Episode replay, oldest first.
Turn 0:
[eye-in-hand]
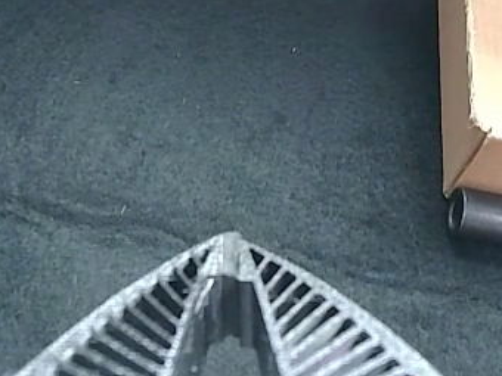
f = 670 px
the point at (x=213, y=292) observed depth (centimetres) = 11.5
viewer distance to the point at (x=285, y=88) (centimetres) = 24.5
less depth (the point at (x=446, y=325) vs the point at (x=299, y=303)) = point at (x=299, y=303)
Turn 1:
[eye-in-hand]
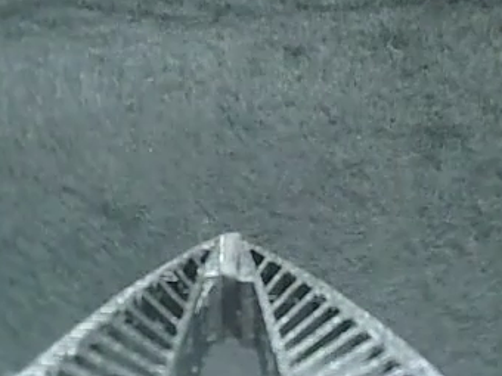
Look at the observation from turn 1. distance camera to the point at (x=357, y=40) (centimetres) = 16.8
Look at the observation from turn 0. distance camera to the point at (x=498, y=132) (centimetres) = 19.5
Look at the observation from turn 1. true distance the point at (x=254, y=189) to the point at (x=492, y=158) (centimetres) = 5.8
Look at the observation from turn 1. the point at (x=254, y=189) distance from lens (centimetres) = 15.9
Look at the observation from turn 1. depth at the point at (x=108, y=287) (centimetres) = 15.5
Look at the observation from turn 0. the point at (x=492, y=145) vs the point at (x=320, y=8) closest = point at (x=492, y=145)
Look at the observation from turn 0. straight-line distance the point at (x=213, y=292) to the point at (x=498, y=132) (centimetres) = 11.9
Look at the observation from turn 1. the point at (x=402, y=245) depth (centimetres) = 15.4
